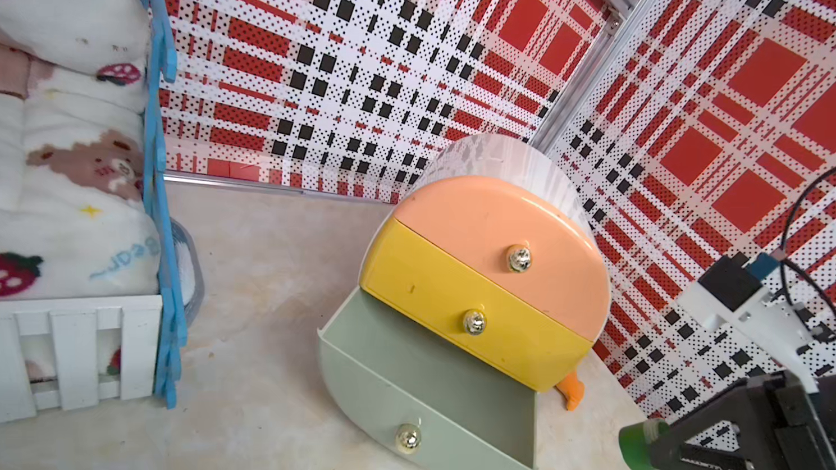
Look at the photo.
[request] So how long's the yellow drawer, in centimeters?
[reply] Judging from the image, the yellow drawer is about 22.4 centimeters long.
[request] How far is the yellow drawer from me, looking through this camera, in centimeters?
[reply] From where the picture was taken, the yellow drawer is about 34.9 centimeters away.
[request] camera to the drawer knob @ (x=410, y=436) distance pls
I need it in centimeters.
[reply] The camera sees the drawer knob @ (x=410, y=436) at a depth of 32.2 centimeters.
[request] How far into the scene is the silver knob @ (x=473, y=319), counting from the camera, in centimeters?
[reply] The scene depth at the silver knob @ (x=473, y=319) is 34.8 centimeters.
